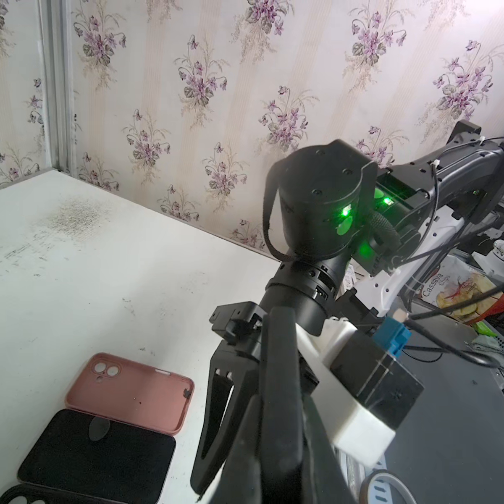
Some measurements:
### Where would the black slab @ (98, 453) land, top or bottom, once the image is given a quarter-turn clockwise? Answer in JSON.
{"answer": "top"}

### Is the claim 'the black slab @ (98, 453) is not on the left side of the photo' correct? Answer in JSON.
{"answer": "no"}

